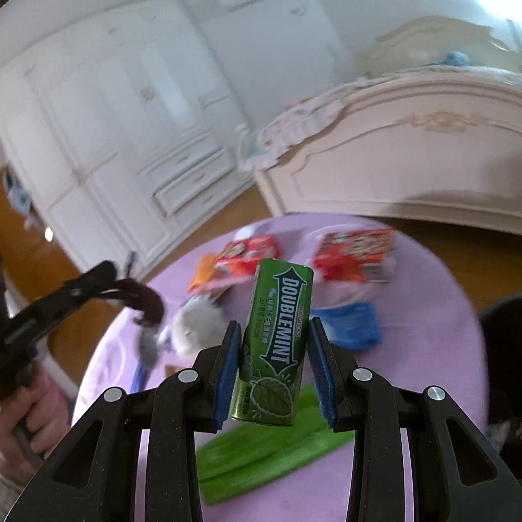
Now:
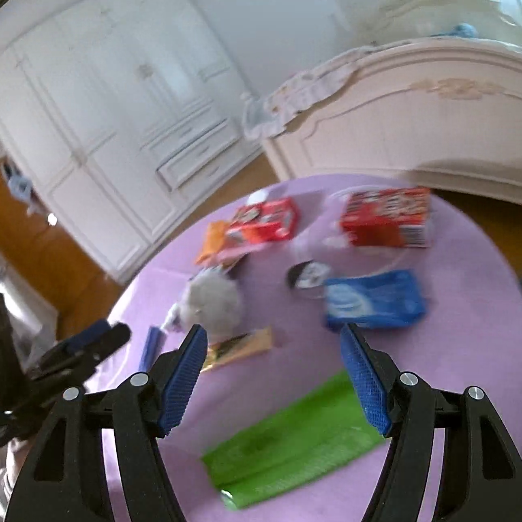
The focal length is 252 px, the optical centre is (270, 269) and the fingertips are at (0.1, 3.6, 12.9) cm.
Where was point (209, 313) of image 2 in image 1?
[196, 335]
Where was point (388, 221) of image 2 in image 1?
[352, 260]
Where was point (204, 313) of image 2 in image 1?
[192, 335]
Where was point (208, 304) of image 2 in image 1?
[197, 327]
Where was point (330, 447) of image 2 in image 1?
[294, 449]
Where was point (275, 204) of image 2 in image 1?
[259, 241]
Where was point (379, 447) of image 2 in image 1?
[335, 450]
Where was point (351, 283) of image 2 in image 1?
[319, 313]
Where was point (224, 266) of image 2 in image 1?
[212, 295]
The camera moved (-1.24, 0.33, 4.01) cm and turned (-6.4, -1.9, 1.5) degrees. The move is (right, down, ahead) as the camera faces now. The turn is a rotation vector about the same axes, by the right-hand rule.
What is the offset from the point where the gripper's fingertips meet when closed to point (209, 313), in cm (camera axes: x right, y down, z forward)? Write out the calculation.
Match in image 1: (196, 335)
Lens distortion: small
Without the rotation = (196, 335) rotated by (6.4, 1.9, -1.5) degrees = (208, 307)
Parallax in y = 307 − 313 = -6 px, too small to triangulate
Estimated depth ≈ 21.9 cm
Right of the camera ≈ -5.5 cm
Down from the camera ≈ 4.0 cm
From the fingertips = (right, down, depth) − fingertips = (-5.5, 4.0, 21.9) − (0.1, 3.6, 12.9) = (-5.6, 0.4, 9.0) cm
Would the fingertips close on that exact spot? no
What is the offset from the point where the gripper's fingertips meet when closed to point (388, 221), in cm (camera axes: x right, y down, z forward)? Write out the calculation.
Match in image 1: (352, 260)
Lens distortion: too large to triangulate
Estimated depth ≈ 20.1 cm
Right of the camera ≈ 10.4 cm
Down from the camera ≈ -4.2 cm
From the fingertips = (right, down, depth) − fingertips = (10.4, -4.2, 20.1) − (0.1, 3.6, 12.9) = (10.3, -7.8, 7.2) cm
Would the fingertips close on that exact spot? no
